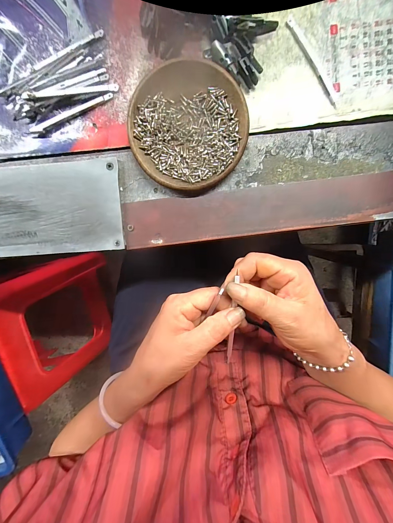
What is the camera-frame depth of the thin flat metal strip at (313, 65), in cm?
22.6
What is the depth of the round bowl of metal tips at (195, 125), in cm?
22.9
